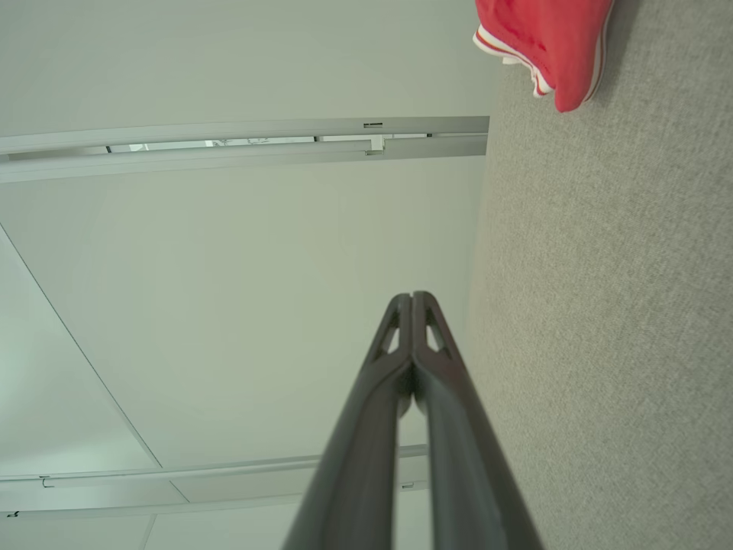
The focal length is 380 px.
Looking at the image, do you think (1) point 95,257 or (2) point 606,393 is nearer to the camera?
(2) point 606,393

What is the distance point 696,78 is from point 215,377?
102.1 cm

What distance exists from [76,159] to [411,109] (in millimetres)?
603

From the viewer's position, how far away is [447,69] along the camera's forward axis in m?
0.638

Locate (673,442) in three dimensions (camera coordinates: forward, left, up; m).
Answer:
(0.162, -0.142, -0.078)

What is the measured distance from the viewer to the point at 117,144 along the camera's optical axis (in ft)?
2.260

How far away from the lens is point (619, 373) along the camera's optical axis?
19.8cm

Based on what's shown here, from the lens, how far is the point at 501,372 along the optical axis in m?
0.416

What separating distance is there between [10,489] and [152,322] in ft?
2.882

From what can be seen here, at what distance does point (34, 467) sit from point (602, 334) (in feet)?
4.967

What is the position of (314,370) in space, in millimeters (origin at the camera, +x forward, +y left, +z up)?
(968, 131, -241)

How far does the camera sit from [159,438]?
1.080m

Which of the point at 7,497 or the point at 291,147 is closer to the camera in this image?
the point at 291,147

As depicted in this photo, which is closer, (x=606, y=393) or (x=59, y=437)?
(x=606, y=393)

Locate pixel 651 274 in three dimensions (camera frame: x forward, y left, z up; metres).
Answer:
(0.170, -0.137, 0.000)

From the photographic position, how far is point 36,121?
0.669 metres

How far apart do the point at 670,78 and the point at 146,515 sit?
1610 mm

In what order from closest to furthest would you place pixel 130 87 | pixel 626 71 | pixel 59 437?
pixel 626 71, pixel 130 87, pixel 59 437

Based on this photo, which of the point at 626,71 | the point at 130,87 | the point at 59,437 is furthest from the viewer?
the point at 59,437

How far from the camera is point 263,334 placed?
900 mm

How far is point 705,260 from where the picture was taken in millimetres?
141

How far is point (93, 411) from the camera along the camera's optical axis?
1.016 m

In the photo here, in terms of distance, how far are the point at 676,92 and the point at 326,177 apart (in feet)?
2.042
